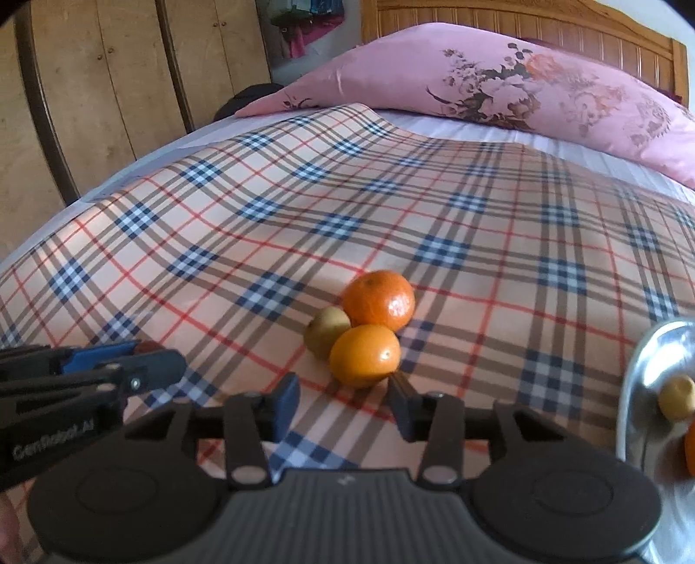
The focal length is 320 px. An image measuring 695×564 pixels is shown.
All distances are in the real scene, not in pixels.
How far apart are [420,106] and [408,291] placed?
2.033 ft

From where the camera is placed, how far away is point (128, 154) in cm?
126.8

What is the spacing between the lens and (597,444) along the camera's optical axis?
0.12 m

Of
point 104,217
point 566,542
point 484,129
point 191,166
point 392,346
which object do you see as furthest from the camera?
point 484,129

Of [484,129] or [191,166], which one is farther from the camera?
[484,129]

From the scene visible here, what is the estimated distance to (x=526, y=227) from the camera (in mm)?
264

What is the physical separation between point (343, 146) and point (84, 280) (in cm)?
39.2

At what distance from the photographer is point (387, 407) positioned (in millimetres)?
165

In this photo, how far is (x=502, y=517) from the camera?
1.65 inches

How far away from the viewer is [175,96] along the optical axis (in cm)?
136.1

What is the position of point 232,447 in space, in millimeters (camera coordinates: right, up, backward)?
(-25, -32, -64)

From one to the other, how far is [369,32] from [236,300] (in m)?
2.07

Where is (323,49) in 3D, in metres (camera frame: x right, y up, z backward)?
(-0.162, 1.767, -1.722)

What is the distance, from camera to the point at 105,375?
10.5cm

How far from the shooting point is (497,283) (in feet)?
0.71

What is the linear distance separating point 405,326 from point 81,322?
0.28m

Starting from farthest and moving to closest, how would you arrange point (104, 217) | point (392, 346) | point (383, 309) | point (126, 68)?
point (126, 68) > point (104, 217) > point (383, 309) > point (392, 346)

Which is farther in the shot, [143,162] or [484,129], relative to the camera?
[143,162]

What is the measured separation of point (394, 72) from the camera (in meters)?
0.59

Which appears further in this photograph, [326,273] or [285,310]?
[326,273]

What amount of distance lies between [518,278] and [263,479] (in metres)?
0.22

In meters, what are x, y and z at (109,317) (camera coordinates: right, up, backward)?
(-0.210, -0.011, -0.231)

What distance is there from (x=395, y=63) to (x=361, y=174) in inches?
17.28
